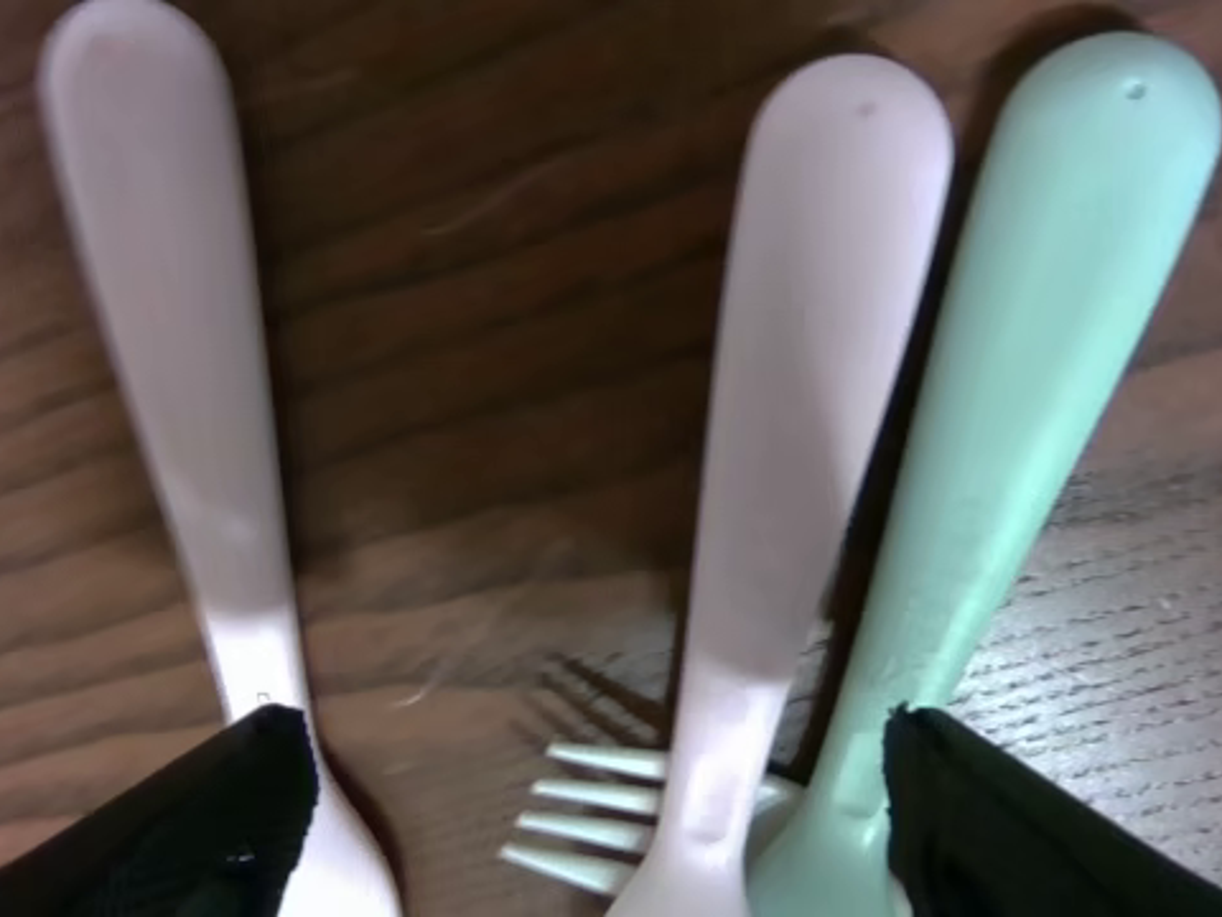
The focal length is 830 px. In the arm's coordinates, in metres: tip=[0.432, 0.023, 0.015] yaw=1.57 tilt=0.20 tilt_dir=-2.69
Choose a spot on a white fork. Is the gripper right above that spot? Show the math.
White fork: pixel (133, 80)
Going straight down, the gripper lands at: (596, 651)
Gap right in the image ≈ -0.055 m
Gap up in the image ≈ 0.074 m
Image right, in the arm's axes = (cos(yaw), sin(yaw)) = (cos(1.57), sin(1.57)) = (0.001, 1.000)
Image up, in the arm's axes = (-sin(yaw), cos(yaw)) = (-1.000, 0.001)
Move = gap right * image right + gap up * image up = -0.055 * (0.001, 1.000) + 0.074 * (-1.000, 0.001) = (-0.074, -0.055) m
Goal = tip + move = (0.432, 0.023) + (-0.074, -0.055) = (0.358, -0.032) m
Distance to move = sqrt((-0.074)^2 + (-0.055)^2) = 0.092 m
Lined up (within 0.02 m)? 0.092 >= 0.02, so no
